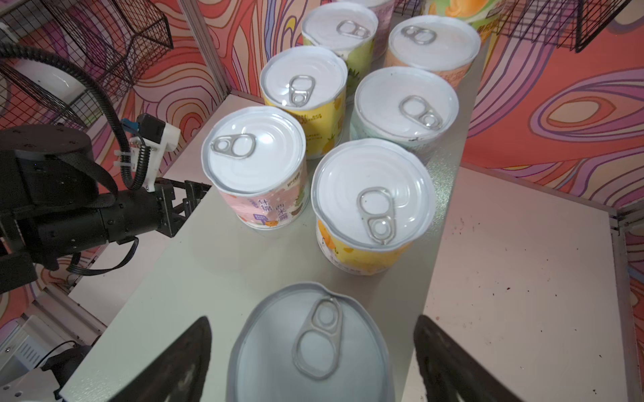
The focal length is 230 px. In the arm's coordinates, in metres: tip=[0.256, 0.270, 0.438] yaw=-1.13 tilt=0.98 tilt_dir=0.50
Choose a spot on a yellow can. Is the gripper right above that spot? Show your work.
Yellow can: at (303, 78)
Going straight down, the gripper lands at: (309, 329)
Offset right in the picture ≈ -0.004 m
Offset up in the picture ≈ 0.177 m
Picture right, in the arm's axes = (cos(yaw), sin(yaw)) = (cos(-1.13), sin(-1.13)) = (0.427, -0.904)
Picture up, in the arm's axes = (-sin(yaw), cos(yaw)) = (0.904, 0.427)
Move = offset right × picture right + offset up × picture up = -0.004 × (0.427, -0.904) + 0.177 × (0.904, 0.427) = (0.158, 0.079) m
New position = tip + move = (0.256, 0.270) + (0.158, 0.079) = (0.414, 0.349) m
Length of the move = √(0.158² + 0.079²) = 0.177 m
Lined up (within 0.02 m)? 0.177 ≥ 0.02, so no
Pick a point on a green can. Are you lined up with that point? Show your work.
Green can: at (340, 25)
Going straight down, the gripper lands at: (309, 329)
Offset right in the picture ≈ 0.034 m
Offset up in the picture ≈ 0.247 m
Picture right, in the arm's axes = (cos(yaw), sin(yaw)) = (cos(-1.13), sin(-1.13)) = (0.427, -0.904)
Picture up, in the arm's axes = (-sin(yaw), cos(yaw)) = (0.904, 0.427)
Move = offset right × picture right + offset up × picture up = 0.034 × (0.427, -0.904) + 0.247 × (0.904, 0.427) = (0.238, 0.075) m
New position = tip + move = (0.256, 0.270) + (0.238, 0.075) = (0.494, 0.345) m
Length of the move = √(0.238² + 0.075²) = 0.250 m
Lined up (within 0.02 m)? 0.250 ≥ 0.02, so no
